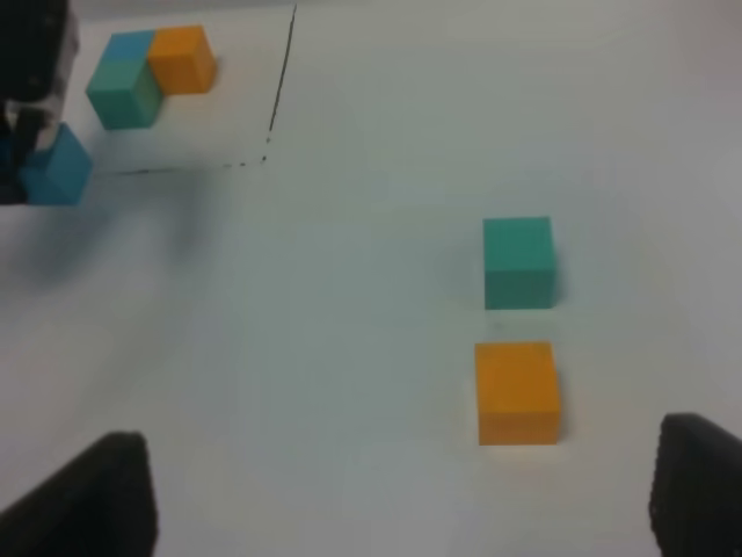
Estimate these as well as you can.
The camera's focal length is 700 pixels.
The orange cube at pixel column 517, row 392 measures 0.040 m across.
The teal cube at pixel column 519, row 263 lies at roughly 0.392 m from the camera.
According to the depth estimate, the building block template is 0.533 m from the camera.
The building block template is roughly 0.056 m across.
